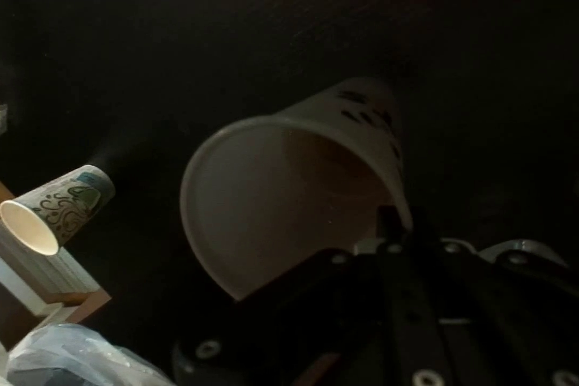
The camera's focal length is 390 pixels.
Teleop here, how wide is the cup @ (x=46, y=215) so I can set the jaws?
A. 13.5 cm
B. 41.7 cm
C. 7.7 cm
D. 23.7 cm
C
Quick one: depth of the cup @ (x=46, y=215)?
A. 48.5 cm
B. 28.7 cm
A
